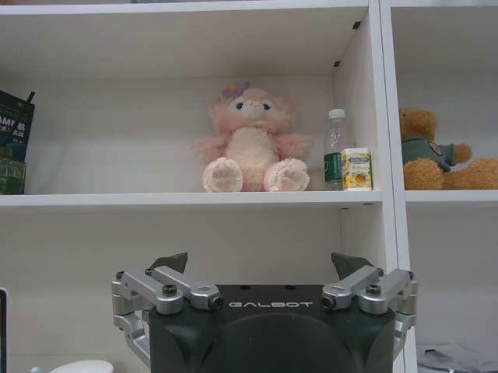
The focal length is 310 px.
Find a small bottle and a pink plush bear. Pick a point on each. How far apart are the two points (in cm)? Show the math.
Small bottle: pixel (338, 139), depth ≈ 60.4 cm
Pink plush bear: pixel (251, 157), depth ≈ 59.5 cm
Difference in the image plane ≈ 17.5 cm
Depth difference = 60.4 − 59.5 = 0.9 cm
Distance = √(difference in the image plane² + depth difference²) = √(17.5² + 0.9²) = 17.5 cm
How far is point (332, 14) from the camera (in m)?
0.551
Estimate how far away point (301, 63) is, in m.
0.716
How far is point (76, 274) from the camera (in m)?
0.719
